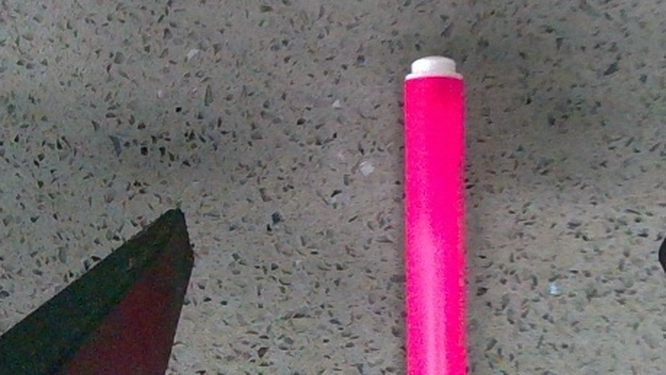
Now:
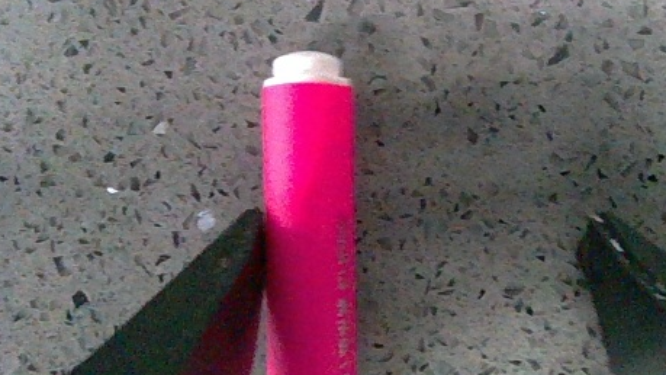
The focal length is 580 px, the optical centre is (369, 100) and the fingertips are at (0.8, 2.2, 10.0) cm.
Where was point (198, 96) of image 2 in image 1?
[364, 83]
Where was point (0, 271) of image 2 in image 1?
[221, 195]
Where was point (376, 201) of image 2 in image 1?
[485, 160]
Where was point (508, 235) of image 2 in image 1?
[573, 187]
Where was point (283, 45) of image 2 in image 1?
[425, 51]
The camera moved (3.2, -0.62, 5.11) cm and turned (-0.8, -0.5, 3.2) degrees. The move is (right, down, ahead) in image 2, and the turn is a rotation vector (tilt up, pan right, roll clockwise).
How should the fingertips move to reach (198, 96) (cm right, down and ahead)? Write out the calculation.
Same point in image 1: (364, 83)
Lens distortion: small
Without the rotation = (364, 83) rotated by (0.8, 0.5, -3.2) degrees = (368, 75)
Disparity in x = 368 − 198 = 170 px
Pixels from centre = 368 − 369 = -1 px
Depth = (focal length × move right − pixels from centre × move ahead) / disparity = (580 × 3.2 − (-1) × 5.11) / 170 = (1856 − (-5.11)) / 170 = 1861.11 / 170 = 10.9 cm
Right of the camera = (x − centre x) × depth / focal length = (198 − 369) × 10.9 / 580 = -3.2 cm
Down from the camera = (y − centre y) × depth / focal length = (96 − 100) × 10.9 / 580 = -0.1 cm
Offset = (right, down, depth) − fingertips = (-3.2, -0.1, 10.9) − (0.8, 2.2, 10.0) = (-4.0, -2.3, 0.9) cm
Would closing now pinch that exact spot? no
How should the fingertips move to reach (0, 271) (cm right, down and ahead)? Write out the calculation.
Same point in image 1: (221, 195)
Lens distortion: small
Without the rotation = (221, 195) rotated by (0.8, 0.5, -3.2) degrees = (232, 194)
Disparity in x = 232 − 0 = 232 px
Pixels from centre = 232 − 369 = -137 px
Depth = (focal length × move right − pixels from centre × move ahead) / disparity = (580 × 3.2 − (-137) × 5.11) / 232 = (1856 − (-700.07)) / 232 = 2556.07 / 232 = 11.0 cm
Right of the camera = (x − centre x) × depth / focal length = (0 − 369) × 11.0 / 580 = -7.0 cm
Down from the camera = (y − centre y) × depth / focal length = (271 − 100) × 11.0 / 580 = 3.2 cm
Offset = (right, down, depth) − fingertips = (-7.0, 3.2, 11.0) − (0.8, 2.2, 10.0) = (-7.8, 1.0, 1.0) cm
Would closing now pinch that exact spot? no
